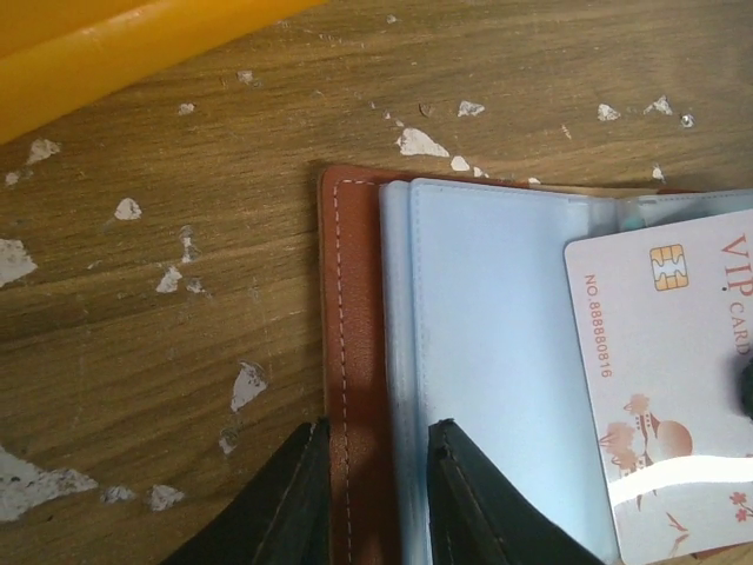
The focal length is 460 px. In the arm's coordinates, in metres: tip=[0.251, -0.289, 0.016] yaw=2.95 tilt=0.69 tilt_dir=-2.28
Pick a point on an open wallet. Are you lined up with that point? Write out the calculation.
Open wallet: at (353, 353)
Where the gripper would land, going straight down: (378, 453)
Gap right in the picture: about -0.004 m
Gap up in the picture: about 0.021 m
Picture right, in the arm's axes = (cos(yaw), sin(yaw)) = (cos(2.95), sin(2.95)) = (-0.982, 0.190)
Picture up, in the arm's axes = (-sin(yaw), cos(yaw)) = (-0.190, -0.982)
Move = gap right * picture right + gap up * picture up = -0.004 * (-0.982, 0.190) + 0.021 * (-0.190, -0.982) = (0.000, -0.021) m
New position = tip + move = (0.251, -0.289) + (0.000, -0.021) = (0.251, -0.310) m
Length of the move = sqrt(0.000^2 + (-0.021)^2) = 0.021 m
Lined up (within 0.02 m)? 0.021 >= 0.02, so no
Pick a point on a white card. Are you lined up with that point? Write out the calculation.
White card: at (672, 389)
Where the gripper would land, going straight down: (378, 453)
Gap right in the picture: about 0.078 m
Gap up in the picture: about 0.010 m
Picture right, in the arm's axes = (cos(yaw), sin(yaw)) = (cos(2.95), sin(2.95)) = (-0.982, 0.190)
Picture up, in the arm's axes = (-sin(yaw), cos(yaw)) = (-0.190, -0.982)
Move = gap right * picture right + gap up * picture up = 0.078 * (-0.982, 0.190) + 0.010 * (-0.190, -0.982) = (-0.078, 0.005) m
New position = tip + move = (0.251, -0.289) + (-0.078, 0.005) = (0.173, -0.284) m
Length of the move = sqrt((-0.078)^2 + 0.005^2) = 0.078 m
Lined up (within 0.02 m)? 0.078 >= 0.02, so no
